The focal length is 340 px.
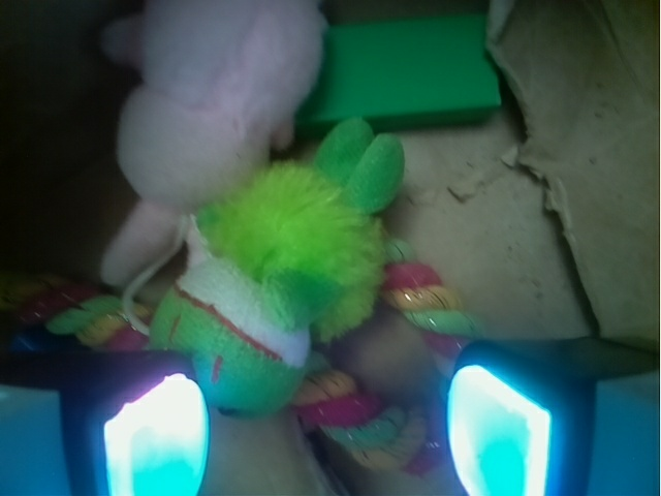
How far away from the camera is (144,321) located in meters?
0.101

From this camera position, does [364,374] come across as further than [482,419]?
Yes

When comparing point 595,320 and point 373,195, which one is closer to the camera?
point 373,195

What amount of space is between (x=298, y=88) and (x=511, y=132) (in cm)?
7.4

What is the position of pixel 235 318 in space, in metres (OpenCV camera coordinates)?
(-0.015, 0.013, 0.065)

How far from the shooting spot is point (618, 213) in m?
0.106

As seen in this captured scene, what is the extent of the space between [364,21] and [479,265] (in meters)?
0.087

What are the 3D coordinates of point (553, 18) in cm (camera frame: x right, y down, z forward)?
(7.8, -7.6, 10.0)

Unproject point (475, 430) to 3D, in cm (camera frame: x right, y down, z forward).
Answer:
(3.7, 4.1, 7.5)

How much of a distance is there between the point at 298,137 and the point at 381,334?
68 mm

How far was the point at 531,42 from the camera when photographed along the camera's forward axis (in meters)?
0.097

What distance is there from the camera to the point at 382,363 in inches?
4.34

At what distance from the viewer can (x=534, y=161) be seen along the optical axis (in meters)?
0.104

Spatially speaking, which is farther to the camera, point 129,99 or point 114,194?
point 114,194

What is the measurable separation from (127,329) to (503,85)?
0.445 feet

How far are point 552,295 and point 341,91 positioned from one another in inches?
3.69

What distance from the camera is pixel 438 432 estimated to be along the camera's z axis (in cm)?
9.8

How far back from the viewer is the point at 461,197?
0.111 m

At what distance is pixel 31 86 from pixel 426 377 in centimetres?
14.5

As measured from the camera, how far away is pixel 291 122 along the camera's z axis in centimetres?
8.9

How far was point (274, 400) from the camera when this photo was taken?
68 millimetres
